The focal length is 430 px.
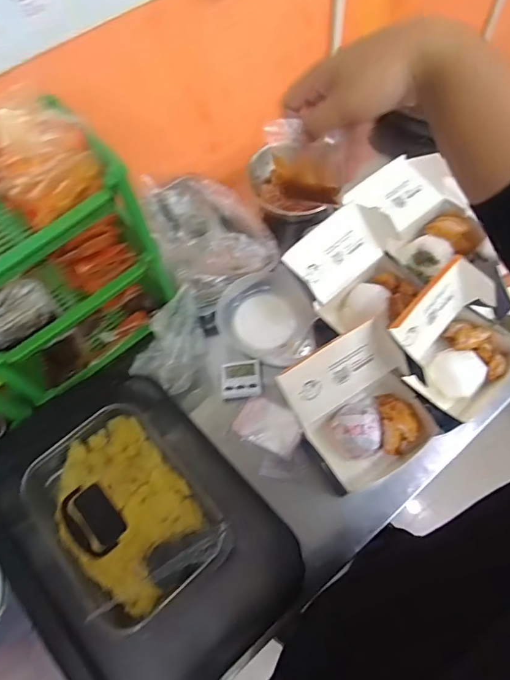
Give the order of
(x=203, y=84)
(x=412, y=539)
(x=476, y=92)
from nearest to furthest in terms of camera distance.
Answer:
(x=476, y=92)
(x=412, y=539)
(x=203, y=84)

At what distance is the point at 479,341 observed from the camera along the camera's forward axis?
689 millimetres

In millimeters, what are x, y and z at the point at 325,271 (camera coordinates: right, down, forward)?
(122, -115, 745)

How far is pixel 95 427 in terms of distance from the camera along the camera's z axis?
692mm

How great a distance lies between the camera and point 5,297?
2.030 ft

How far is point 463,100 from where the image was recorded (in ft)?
1.091

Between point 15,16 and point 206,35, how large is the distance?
0.299 m

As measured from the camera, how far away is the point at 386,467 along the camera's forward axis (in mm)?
674

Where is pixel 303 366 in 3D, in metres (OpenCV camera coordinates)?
(0.071, 0.040, 0.627)

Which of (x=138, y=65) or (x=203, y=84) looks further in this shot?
(x=203, y=84)

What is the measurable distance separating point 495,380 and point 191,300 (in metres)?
0.532

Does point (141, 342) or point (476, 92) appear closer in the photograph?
point (476, 92)

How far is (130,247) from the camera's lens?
679mm

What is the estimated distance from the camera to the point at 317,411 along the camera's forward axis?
63.4cm

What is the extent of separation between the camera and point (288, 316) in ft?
2.516

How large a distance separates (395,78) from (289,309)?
1.443 ft

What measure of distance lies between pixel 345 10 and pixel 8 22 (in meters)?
0.686

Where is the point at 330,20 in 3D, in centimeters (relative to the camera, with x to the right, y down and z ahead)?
(15.4, -64.8, 91.8)

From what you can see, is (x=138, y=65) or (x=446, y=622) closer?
(x=446, y=622)

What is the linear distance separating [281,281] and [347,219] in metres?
0.158

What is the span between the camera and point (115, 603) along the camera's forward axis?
58.1cm

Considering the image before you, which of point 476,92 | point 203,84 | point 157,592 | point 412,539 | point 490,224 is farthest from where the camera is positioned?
point 203,84

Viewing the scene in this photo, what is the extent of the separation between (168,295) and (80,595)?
0.471 meters
